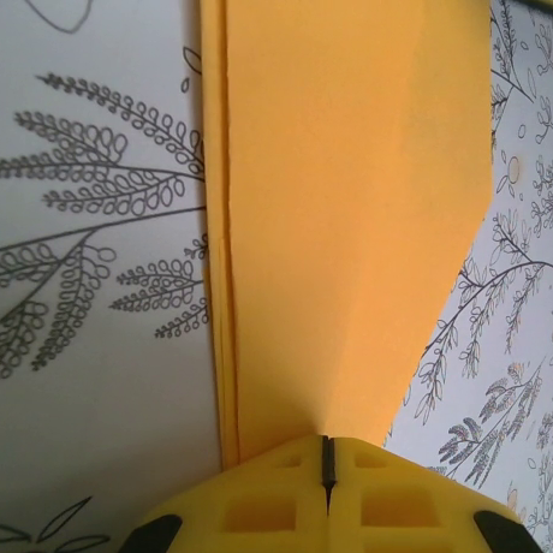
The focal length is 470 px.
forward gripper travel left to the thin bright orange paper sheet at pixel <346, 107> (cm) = 2.7
